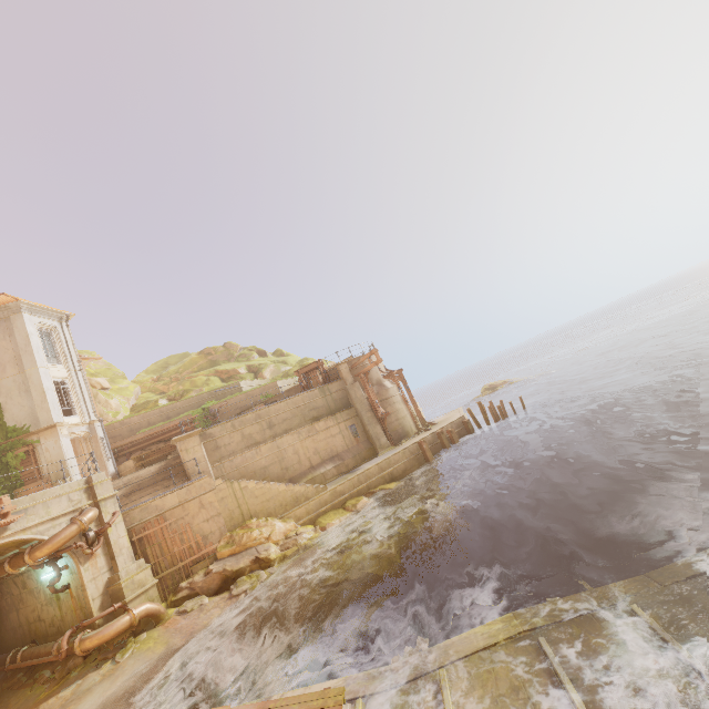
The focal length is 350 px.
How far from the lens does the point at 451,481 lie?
66.0ft

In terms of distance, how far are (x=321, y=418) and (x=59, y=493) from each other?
13.8m

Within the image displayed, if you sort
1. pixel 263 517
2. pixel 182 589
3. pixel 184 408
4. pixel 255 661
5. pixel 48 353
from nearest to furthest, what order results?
pixel 255 661 < pixel 182 589 < pixel 263 517 < pixel 48 353 < pixel 184 408

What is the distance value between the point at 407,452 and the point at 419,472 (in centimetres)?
145

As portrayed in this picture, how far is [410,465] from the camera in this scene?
22281mm

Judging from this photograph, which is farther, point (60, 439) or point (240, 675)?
point (60, 439)

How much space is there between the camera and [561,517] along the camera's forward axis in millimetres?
11148

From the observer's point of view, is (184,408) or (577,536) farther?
(184,408)

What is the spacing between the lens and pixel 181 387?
37.4 metres

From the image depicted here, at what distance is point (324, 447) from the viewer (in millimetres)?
23156

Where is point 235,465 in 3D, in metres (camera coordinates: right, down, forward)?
(-6.87, 6.42, 20.45)

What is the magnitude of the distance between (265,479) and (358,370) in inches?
394

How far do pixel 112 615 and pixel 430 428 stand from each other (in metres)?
20.3

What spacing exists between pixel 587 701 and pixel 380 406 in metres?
20.6

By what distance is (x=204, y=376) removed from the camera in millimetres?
38062

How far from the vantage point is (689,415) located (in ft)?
48.1

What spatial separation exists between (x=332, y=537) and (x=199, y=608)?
6255mm

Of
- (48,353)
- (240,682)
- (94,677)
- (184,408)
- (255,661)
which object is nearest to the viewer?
(240,682)

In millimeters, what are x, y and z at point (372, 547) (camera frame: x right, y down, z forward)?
(717, 7588, 13914)

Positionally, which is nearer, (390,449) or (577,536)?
(577,536)

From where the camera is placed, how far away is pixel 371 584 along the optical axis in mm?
11461

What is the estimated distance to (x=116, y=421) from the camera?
27.7 m

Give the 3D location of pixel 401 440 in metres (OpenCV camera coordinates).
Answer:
(3.36, 6.13, 25.33)
